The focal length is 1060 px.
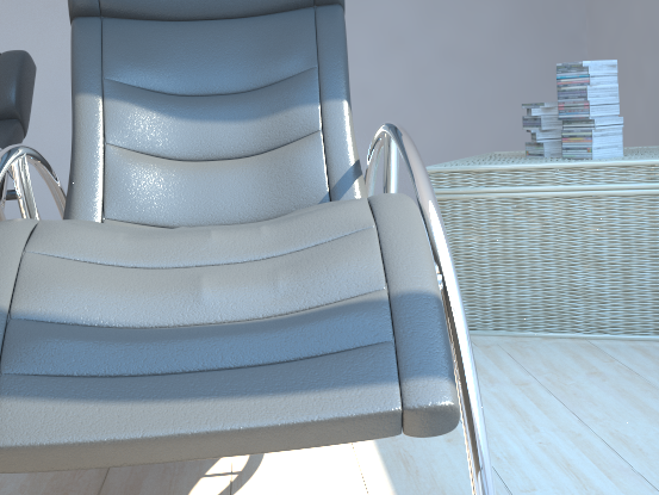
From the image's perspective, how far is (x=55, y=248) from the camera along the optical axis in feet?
5.35

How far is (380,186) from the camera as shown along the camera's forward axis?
17.4ft

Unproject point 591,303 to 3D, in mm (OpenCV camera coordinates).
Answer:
(755, 161, 3028)

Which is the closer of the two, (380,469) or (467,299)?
(380,469)

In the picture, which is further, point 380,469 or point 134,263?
point 380,469

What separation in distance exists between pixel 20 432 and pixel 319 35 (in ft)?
5.52

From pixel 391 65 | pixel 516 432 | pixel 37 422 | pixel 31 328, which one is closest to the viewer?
pixel 37 422

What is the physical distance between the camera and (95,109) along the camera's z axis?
255 centimetres

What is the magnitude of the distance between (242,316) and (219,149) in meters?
1.13

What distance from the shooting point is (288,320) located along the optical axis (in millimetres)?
1450

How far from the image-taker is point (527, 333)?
3.11 meters

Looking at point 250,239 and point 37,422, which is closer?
point 37,422

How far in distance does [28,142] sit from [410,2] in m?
1.98

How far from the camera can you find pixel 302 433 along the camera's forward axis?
49.8 inches

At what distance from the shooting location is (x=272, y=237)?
1680 mm

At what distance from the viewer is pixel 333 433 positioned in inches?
50.0

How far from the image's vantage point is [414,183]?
185 centimetres

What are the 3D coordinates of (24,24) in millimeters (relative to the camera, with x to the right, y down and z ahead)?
(-1457, -1066, 5059)

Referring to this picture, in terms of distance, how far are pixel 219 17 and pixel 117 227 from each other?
114 centimetres

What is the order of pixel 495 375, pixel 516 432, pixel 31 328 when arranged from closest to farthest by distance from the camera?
1. pixel 31 328
2. pixel 516 432
3. pixel 495 375

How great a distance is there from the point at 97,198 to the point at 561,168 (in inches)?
52.4

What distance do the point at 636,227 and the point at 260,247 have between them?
160cm

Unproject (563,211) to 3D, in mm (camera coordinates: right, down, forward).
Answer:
(674, -103, 3026)
